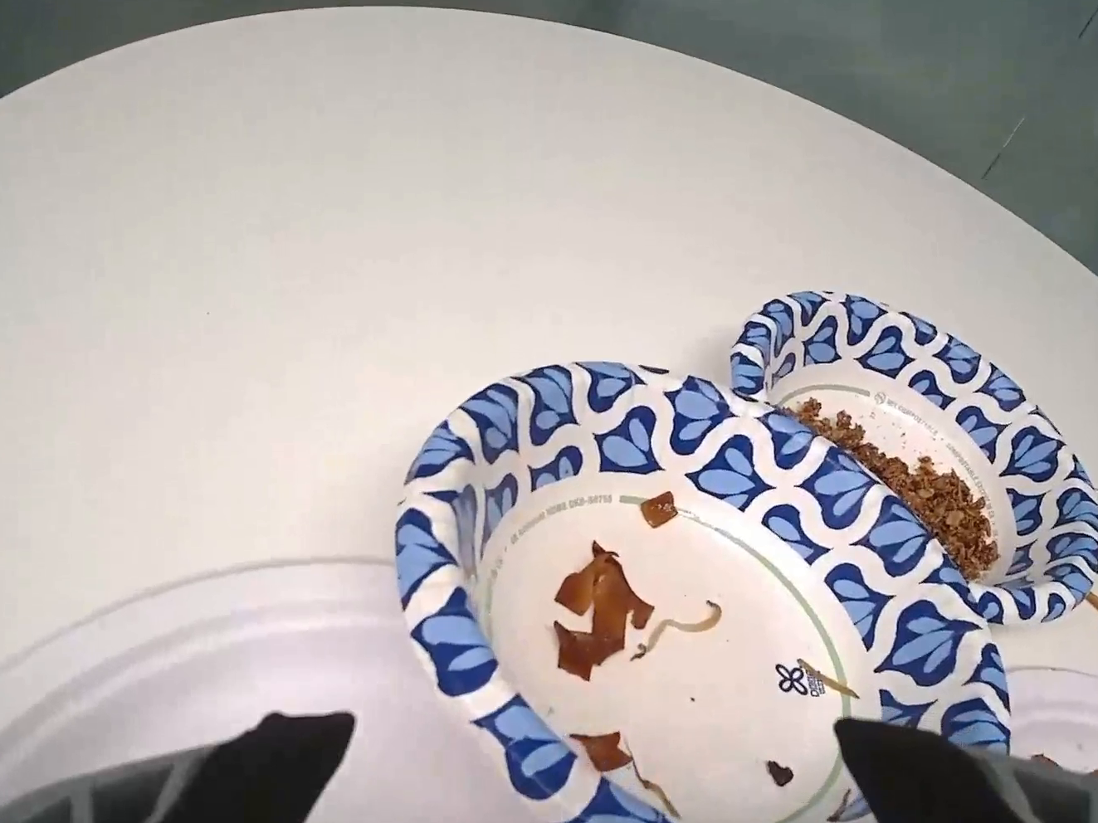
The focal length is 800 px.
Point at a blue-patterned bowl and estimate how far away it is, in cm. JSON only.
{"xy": [871, 361], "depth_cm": 39.8}
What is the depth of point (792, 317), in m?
0.36
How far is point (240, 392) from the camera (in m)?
0.29
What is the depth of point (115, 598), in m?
0.23
